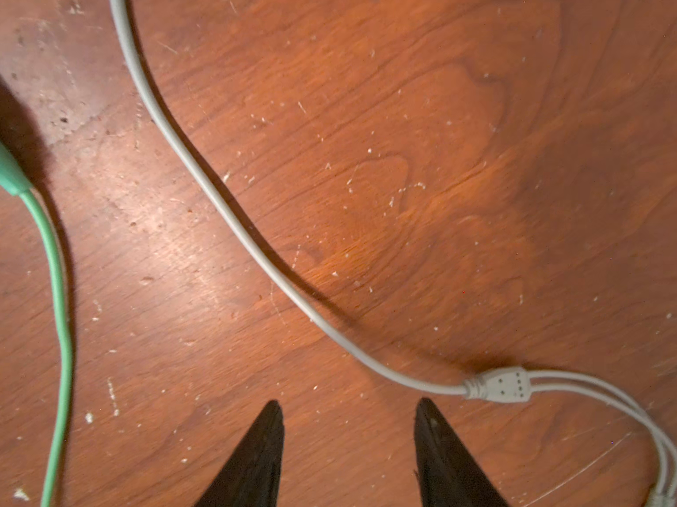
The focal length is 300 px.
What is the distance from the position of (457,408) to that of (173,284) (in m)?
0.15

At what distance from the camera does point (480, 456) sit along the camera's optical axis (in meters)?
0.17

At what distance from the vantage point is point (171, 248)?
0.12 m

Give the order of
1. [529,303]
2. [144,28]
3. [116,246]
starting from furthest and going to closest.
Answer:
[529,303], [116,246], [144,28]

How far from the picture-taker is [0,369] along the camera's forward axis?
5.10 inches

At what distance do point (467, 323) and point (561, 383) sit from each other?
67mm

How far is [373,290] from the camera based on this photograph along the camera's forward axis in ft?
0.43

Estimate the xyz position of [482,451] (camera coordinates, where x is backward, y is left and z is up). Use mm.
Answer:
(-168, -82, -105)

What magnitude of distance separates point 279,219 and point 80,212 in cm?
7.2

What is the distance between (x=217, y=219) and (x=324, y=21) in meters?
0.08

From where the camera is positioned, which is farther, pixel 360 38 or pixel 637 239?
pixel 637 239

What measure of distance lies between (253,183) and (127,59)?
0.05 meters

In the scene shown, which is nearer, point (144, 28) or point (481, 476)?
point (481, 476)

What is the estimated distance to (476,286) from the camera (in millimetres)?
136

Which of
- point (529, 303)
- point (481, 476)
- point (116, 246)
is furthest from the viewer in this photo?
point (529, 303)

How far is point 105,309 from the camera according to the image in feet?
0.41

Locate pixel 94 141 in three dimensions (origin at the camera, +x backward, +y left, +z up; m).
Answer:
(-0.106, 0.085, 0.037)

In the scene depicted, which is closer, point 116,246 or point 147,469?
point 116,246

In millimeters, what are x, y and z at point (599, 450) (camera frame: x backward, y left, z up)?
(-177, -158, -111)

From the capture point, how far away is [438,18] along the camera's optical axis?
0.335 ft

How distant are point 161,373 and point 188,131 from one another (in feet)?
0.32

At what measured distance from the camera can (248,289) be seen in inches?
5.02

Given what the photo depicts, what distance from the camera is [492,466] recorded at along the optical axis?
0.567 ft
